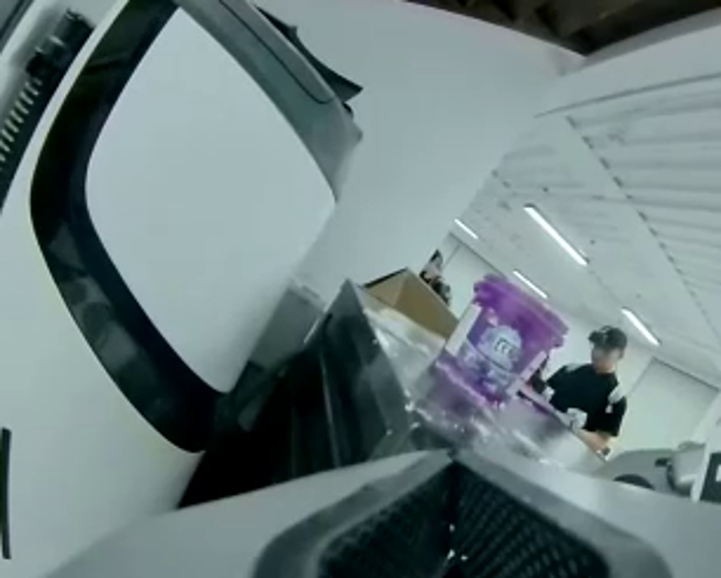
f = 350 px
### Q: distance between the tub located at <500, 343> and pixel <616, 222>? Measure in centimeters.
about 347.6cm

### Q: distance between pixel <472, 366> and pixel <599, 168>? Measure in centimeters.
about 286.3cm

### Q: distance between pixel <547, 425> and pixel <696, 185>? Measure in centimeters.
about 246.2cm

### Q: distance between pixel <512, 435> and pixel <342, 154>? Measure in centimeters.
about 40.1cm

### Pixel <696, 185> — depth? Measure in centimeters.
about 171.4cm

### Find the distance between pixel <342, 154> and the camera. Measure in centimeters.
about 41.9cm

